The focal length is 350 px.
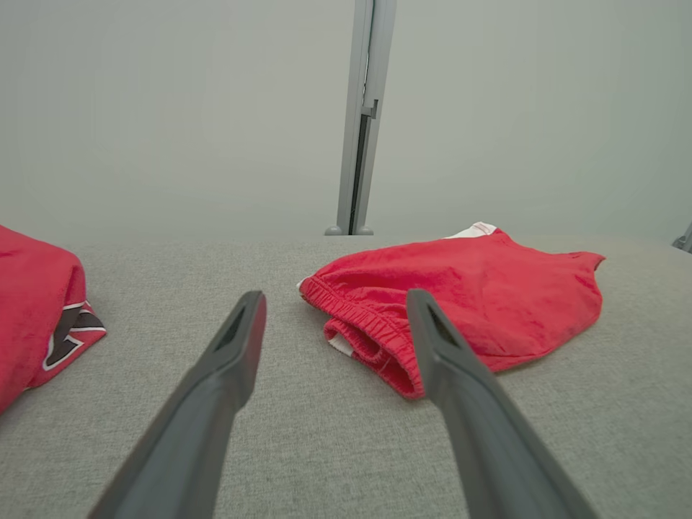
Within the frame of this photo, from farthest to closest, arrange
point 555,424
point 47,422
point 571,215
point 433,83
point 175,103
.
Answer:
1. point 571,215
2. point 433,83
3. point 175,103
4. point 555,424
5. point 47,422

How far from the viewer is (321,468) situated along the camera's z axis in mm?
179

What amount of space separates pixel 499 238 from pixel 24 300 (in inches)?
17.79

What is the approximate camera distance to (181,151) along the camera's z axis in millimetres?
652

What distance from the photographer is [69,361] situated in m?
0.221

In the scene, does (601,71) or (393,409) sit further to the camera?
(601,71)

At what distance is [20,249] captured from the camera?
237 millimetres

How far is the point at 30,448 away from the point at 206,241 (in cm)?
26.8

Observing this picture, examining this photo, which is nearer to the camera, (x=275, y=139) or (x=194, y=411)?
(x=194, y=411)

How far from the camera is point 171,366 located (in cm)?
22.8

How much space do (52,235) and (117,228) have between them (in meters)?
0.119

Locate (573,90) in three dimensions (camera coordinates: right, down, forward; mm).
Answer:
(474, -353, 741)

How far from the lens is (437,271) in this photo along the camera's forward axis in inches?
11.29

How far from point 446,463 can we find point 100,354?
22.9 cm

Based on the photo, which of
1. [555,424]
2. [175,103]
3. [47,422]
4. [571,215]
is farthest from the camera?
[571,215]

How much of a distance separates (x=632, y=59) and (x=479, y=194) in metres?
0.405

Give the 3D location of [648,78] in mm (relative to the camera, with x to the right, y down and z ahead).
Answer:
(652, -391, 753)

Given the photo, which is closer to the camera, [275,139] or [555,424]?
[555,424]

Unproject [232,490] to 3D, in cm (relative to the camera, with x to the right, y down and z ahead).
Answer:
(-5.5, 11.2, 16.5)

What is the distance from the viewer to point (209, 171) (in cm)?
68.0

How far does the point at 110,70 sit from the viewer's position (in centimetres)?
57.1

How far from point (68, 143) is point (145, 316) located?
1.732 ft

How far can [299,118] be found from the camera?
670 millimetres
